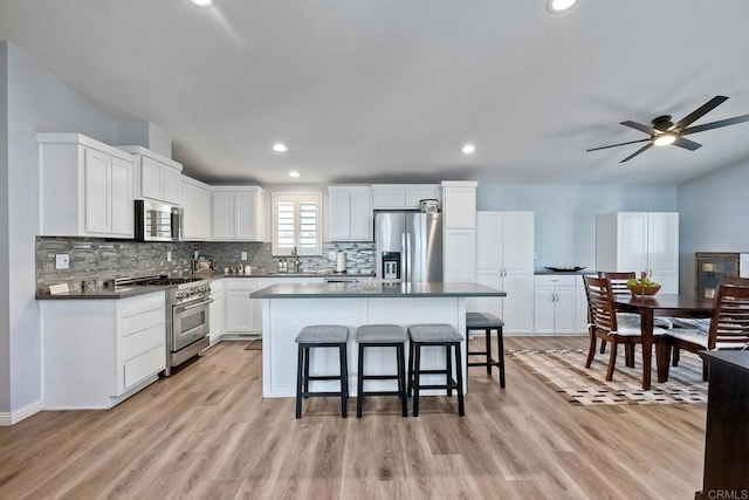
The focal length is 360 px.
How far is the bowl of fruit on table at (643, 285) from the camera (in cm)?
378.3
